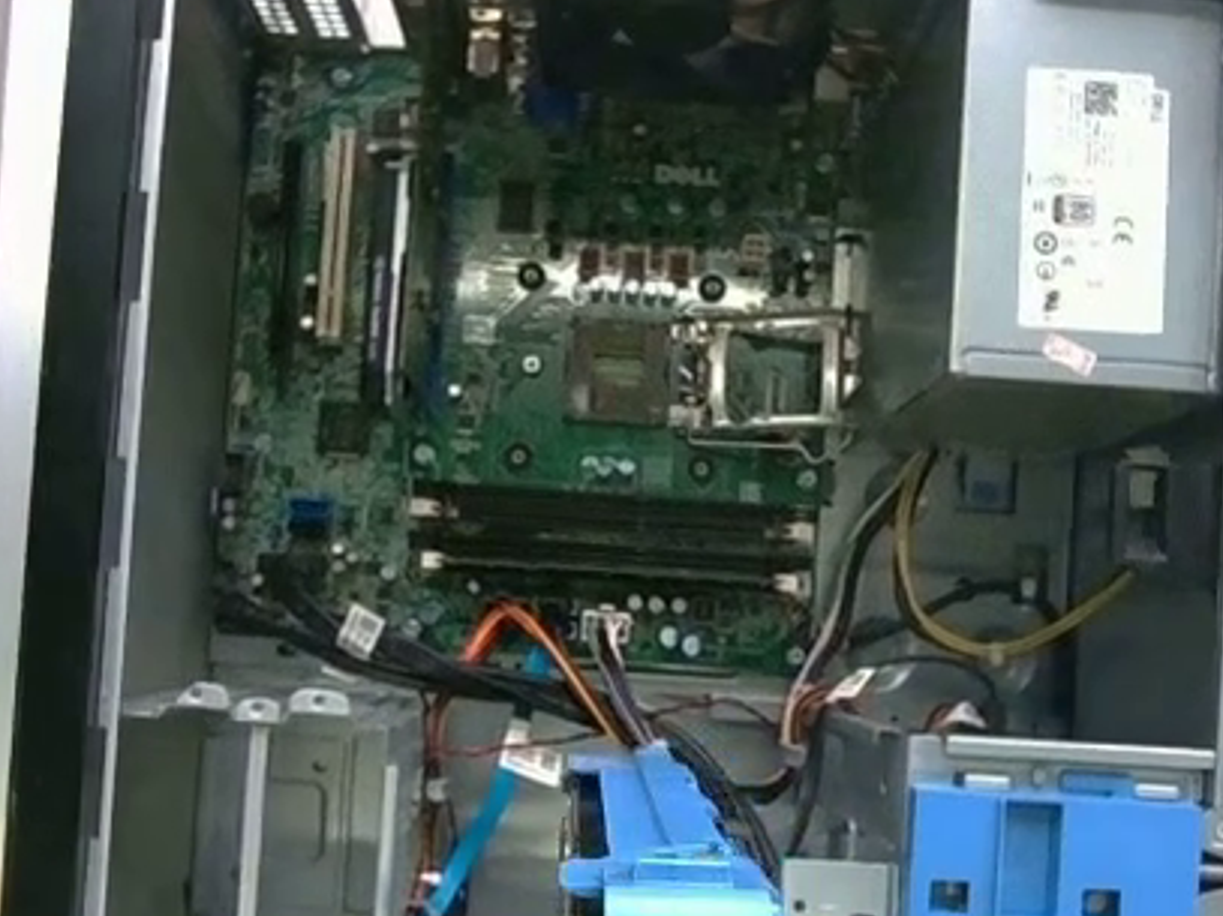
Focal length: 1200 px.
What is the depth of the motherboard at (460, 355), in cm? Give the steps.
Actual size ≈ 24.7 cm
Endpoints: (239, 333), (846, 395)
Size in pixels = √((846 − 239)² + (395 − 333)²) = 610 px
Depth = focal length × actual size / size in pixels = 1200 × 24.7 / 610 = 48.6 cm
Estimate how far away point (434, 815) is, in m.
0.428
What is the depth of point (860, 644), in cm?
49.2
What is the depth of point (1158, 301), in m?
0.347
